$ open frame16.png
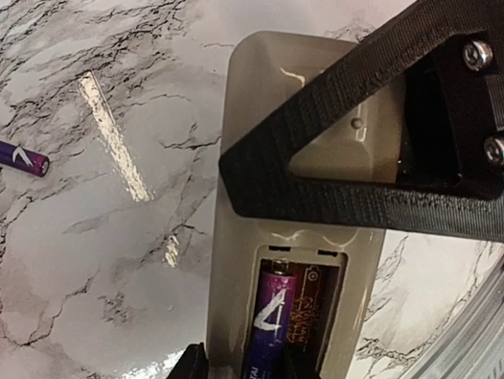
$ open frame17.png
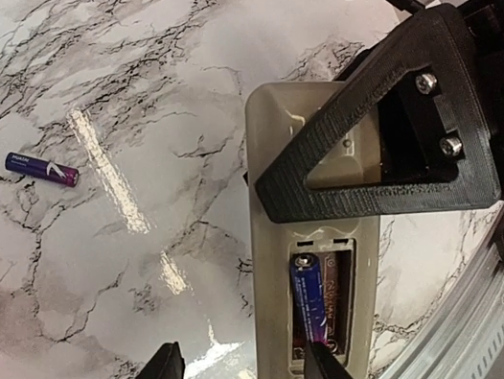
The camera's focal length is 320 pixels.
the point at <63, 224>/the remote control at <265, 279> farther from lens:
the point at <63, 224>
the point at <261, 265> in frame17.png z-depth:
11.3 centimeters
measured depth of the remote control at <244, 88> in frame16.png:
7.8 centimeters
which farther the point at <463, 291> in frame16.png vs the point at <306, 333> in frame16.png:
the point at <463, 291> in frame16.png
